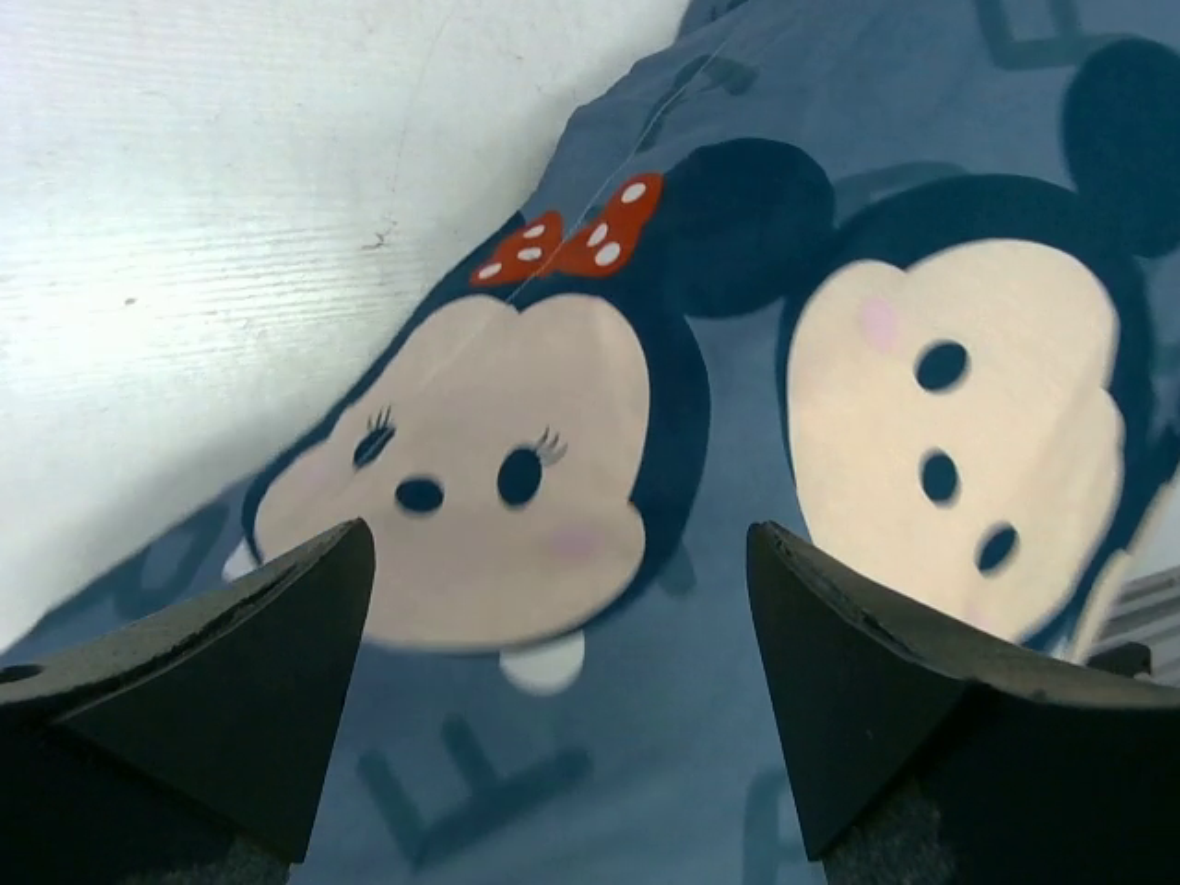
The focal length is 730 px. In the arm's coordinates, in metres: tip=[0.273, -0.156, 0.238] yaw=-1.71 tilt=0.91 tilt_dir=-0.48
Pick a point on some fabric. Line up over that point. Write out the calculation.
Fabric: at (611, 775)
Going straight down, the gripper lands at: (466, 491)
Gap right in the picture ≈ 0.033 m
Gap up in the picture ≈ -0.079 m
Picture right, in the arm's axes = (cos(yaw), sin(yaw)) = (cos(-1.71), sin(-1.71)) = (-0.139, -0.990)
Picture up, in the arm's axes = (-sin(yaw), cos(yaw)) = (0.990, -0.139)
Move = gap right × picture right + gap up × picture up = 0.033 × (-0.139, -0.990) + (-0.079) × (0.990, -0.139) = (-0.083, -0.022) m
Goal = tip + move = (0.273, -0.156) + (-0.083, -0.022) = (0.190, -0.178) m
Length of the move = √((-0.083)² + (-0.022)²) = 0.086 m
Lined up before moving (within 0.02 m)? 0.086 ≥ 0.02, so no
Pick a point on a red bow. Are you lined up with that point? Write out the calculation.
Red bow: at (600, 247)
Going straight down, the gripper lands at: (466, 491)
Gap right in the picture ≈ 0.053 m
Gap up in the picture ≈ 0.083 m
Picture right, in the arm's axes = (cos(yaw), sin(yaw)) = (cos(-1.71), sin(-1.71)) = (-0.139, -0.990)
Picture up, in the arm's axes = (-sin(yaw), cos(yaw)) = (0.990, -0.139)
Move = gap right × picture right + gap up × picture up = 0.053 × (-0.139, -0.990) + 0.083 × (0.990, -0.139) = (0.075, -0.064) m
Goal = tip + move = (0.273, -0.156) + (0.075, -0.064) = (0.348, -0.220) m
Length of the move = √(0.075² + (-0.064)²) = 0.099 m
Lined up (within 0.02 m)? 0.099 ≥ 0.02, so no
